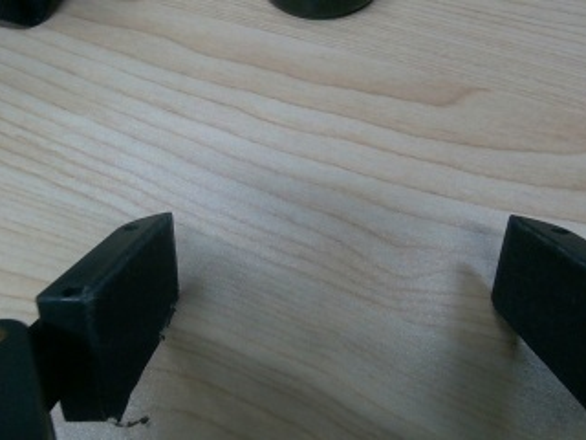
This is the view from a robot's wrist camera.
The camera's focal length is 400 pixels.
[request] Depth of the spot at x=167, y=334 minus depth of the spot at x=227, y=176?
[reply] -0.021 m
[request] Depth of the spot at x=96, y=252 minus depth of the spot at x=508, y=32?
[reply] -0.075 m
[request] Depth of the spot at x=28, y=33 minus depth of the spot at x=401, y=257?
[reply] 0.043 m
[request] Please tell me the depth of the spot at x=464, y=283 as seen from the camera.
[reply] 0.103 m
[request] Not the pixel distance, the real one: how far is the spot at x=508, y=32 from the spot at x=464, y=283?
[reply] 0.103 m
